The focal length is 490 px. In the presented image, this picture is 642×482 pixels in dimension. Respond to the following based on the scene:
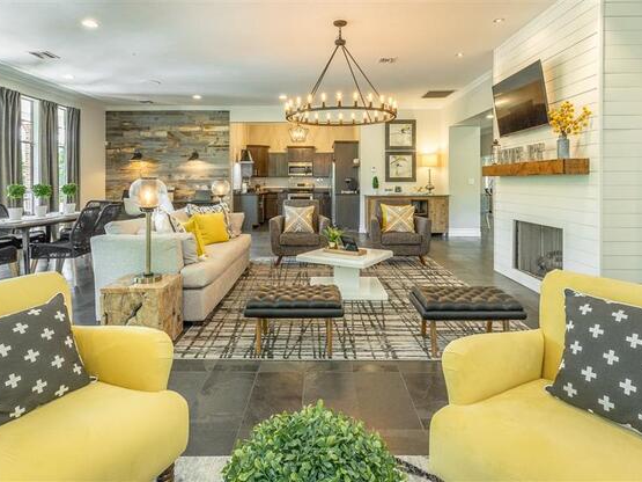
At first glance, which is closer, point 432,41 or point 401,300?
point 401,300

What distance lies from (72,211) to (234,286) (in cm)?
316

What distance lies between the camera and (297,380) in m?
3.05

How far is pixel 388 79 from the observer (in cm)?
865

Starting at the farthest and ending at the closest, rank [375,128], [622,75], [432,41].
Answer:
[375,128] > [432,41] > [622,75]

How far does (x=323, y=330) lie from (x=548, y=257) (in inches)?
116

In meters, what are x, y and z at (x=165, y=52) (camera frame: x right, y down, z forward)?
(-2.20, -2.67, 6.90)

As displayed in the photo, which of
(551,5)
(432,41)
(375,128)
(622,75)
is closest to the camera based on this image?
(622,75)

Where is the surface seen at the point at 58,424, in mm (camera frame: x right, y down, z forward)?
(-826, 577, 1532)

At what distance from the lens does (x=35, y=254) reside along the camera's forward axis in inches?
229

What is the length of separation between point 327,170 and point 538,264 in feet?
31.7

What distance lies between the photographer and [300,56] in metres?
7.05

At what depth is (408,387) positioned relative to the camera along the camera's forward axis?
2930 millimetres

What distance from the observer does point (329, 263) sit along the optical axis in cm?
500

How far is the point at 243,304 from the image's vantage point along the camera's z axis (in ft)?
16.5

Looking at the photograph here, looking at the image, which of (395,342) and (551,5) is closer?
(395,342)

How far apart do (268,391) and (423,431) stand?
0.96 metres

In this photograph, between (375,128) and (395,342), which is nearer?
(395,342)

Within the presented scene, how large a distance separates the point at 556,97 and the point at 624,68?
35.1 inches

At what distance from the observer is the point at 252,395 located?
283 centimetres

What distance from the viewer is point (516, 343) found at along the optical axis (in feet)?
6.25

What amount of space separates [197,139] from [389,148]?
181 inches

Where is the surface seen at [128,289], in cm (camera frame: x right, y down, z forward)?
(-140, 35, 354)
